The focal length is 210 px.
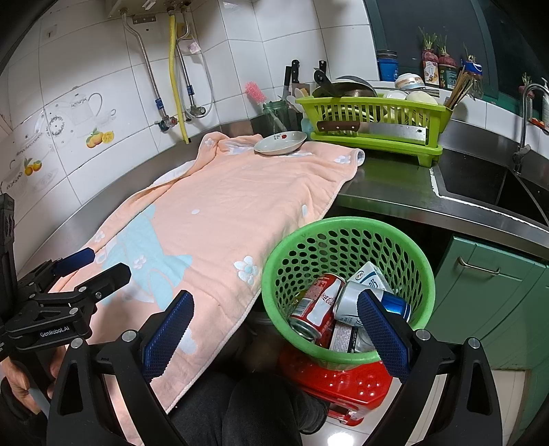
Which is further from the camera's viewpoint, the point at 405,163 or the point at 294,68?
the point at 294,68

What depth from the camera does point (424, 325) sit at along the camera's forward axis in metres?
0.199

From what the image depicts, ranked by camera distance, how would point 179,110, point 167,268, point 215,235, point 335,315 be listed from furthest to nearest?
point 179,110 → point 215,235 → point 167,268 → point 335,315

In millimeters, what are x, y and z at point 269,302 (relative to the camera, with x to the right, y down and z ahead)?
(-6, 94, 279)

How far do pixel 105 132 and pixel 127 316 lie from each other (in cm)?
55.8

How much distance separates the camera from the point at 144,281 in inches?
12.13

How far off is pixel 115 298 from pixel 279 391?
0.325 metres

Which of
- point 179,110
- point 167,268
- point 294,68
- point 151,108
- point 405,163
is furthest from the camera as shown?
point 294,68

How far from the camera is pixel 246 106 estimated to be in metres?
0.714

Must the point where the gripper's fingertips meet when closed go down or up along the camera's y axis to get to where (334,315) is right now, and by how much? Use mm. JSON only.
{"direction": "down", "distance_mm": 85}

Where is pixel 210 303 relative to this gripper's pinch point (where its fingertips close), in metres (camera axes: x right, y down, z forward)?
(-0.084, 0.056, 0.130)

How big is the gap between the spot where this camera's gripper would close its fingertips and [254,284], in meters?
0.184

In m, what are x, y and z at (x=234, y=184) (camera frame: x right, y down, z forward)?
(-0.100, -0.125, 0.522)

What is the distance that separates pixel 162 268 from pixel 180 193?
307mm

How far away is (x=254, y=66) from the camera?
0.671m

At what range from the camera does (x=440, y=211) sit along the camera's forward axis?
12.14 inches

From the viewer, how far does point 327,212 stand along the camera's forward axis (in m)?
0.441

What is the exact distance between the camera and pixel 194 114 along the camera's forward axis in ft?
2.170

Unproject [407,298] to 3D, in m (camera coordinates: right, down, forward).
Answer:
(0.234, 0.114, 0.304)

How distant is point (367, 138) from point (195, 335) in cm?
57.2

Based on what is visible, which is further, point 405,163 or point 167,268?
point 405,163

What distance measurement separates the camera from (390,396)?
52.8 cm

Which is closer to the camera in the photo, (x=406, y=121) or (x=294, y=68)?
(x=406, y=121)

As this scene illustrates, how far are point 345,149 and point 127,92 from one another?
708 mm

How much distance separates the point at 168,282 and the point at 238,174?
1.197 feet

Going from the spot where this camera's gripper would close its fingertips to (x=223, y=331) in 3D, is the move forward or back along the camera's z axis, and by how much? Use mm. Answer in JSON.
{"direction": "forward", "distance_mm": 129}

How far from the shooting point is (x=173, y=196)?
0.561 metres
